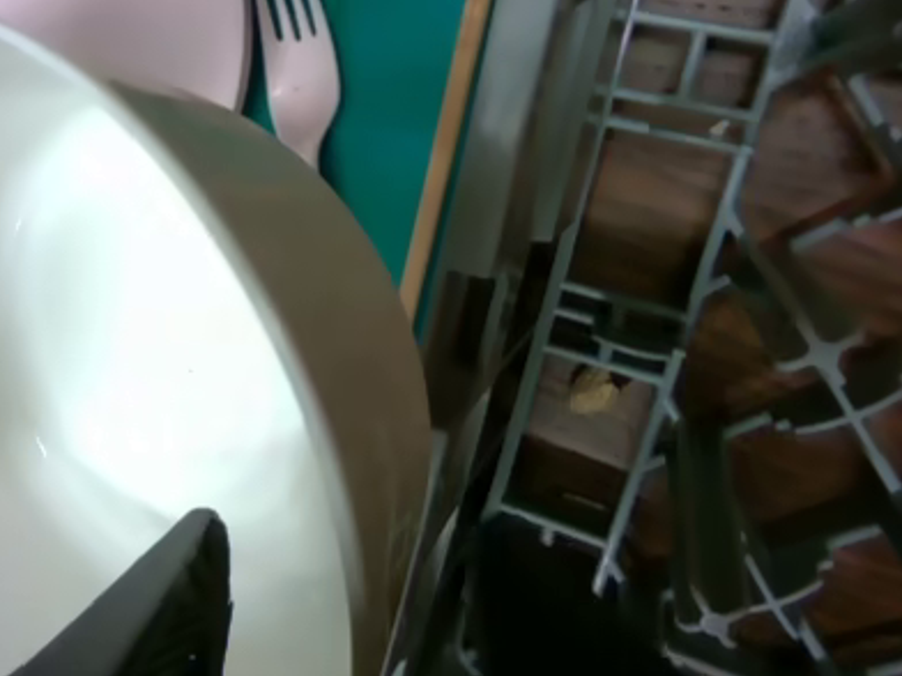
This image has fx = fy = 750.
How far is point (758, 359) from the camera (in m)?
0.204
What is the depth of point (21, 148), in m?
0.130
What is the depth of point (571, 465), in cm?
22.8
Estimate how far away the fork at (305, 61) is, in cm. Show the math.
Actual size: about 2.2 cm
Endpoints: (266, 67), (334, 57)
Size in the image = sqrt((334 - 266)^2 + (67 - 57)^2) = 69 px
Distance = focal length * actual size / size in the image = 750 * 2.2 / 69 = 23.9 cm
